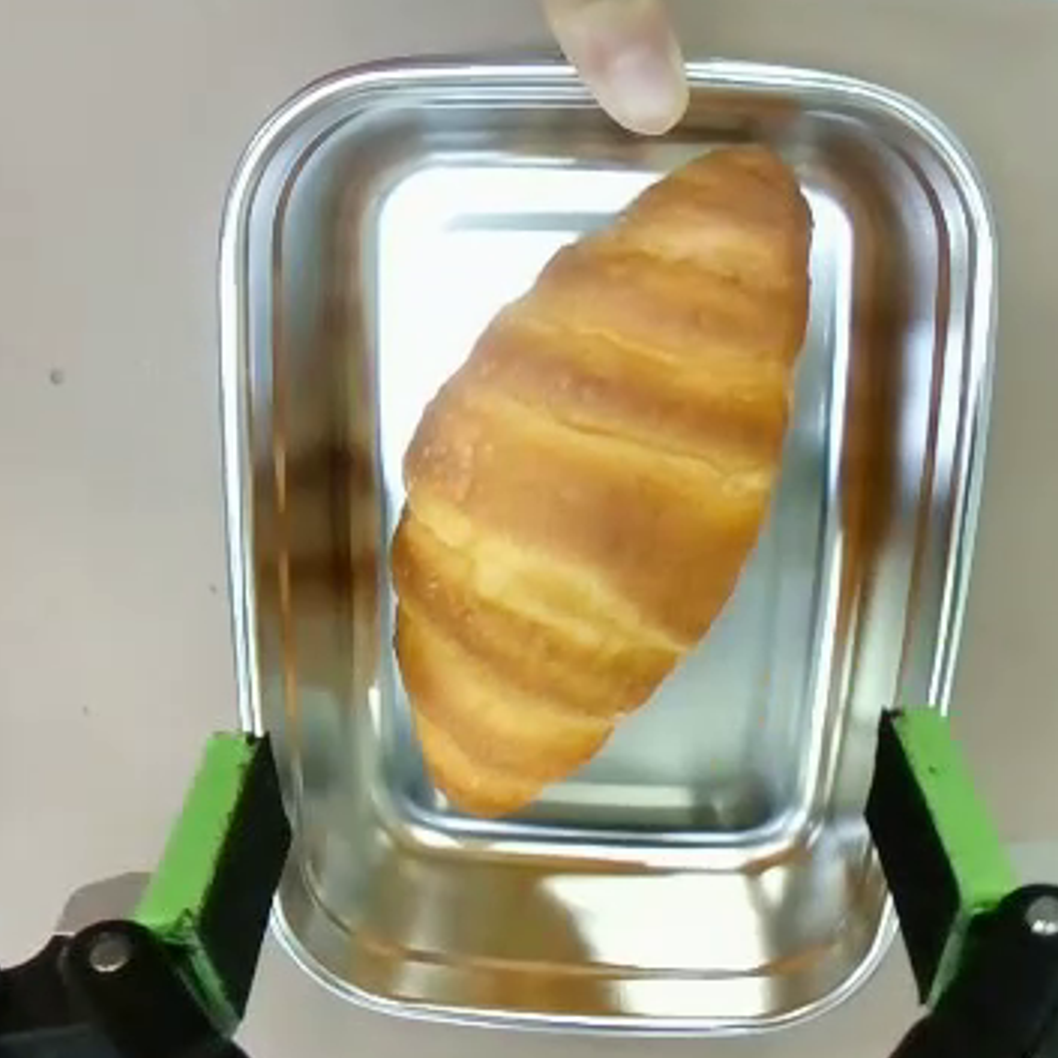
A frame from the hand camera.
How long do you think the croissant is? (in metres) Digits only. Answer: 0.125
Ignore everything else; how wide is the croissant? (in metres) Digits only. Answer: 0.063
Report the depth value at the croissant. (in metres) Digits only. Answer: 0.184
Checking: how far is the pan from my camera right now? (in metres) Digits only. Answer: 0.185
